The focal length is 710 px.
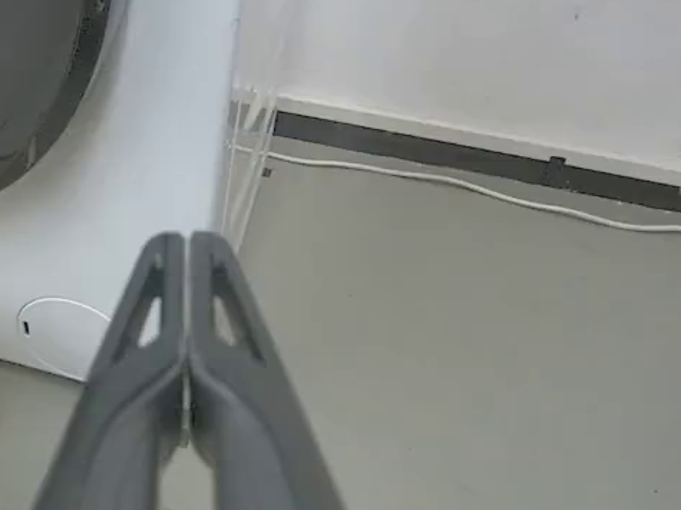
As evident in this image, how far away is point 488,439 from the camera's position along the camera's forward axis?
29.71 inches

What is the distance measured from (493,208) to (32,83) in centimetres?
76.4

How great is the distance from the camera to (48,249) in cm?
53.3

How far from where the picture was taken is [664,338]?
91.4cm

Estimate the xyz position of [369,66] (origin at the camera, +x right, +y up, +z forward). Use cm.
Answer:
(3.8, 26.0, 99.0)

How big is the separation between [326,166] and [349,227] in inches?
5.22

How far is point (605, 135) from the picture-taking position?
103.9cm

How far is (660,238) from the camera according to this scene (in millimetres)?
1061

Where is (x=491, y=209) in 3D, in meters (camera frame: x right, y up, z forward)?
(0.200, 0.065, 1.044)

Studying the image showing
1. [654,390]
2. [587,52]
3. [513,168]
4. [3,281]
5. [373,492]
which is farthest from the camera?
[513,168]

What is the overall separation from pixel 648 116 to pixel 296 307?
0.540 meters

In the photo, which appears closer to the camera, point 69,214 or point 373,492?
point 69,214

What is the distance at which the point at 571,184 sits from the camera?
1088mm

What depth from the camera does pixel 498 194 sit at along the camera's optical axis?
106.4 cm

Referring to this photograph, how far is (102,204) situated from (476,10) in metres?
0.617

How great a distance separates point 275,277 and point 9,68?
507 mm

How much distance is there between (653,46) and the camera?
95.5 cm

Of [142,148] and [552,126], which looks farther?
[552,126]

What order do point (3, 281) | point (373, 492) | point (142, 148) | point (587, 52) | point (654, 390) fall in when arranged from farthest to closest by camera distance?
1. point (587, 52)
2. point (654, 390)
3. point (373, 492)
4. point (3, 281)
5. point (142, 148)

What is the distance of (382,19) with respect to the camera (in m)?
0.946

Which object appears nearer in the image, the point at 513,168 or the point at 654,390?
the point at 654,390

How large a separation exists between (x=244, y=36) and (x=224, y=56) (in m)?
0.023

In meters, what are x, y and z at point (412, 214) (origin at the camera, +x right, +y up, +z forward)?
(0.092, 0.057, 1.001)
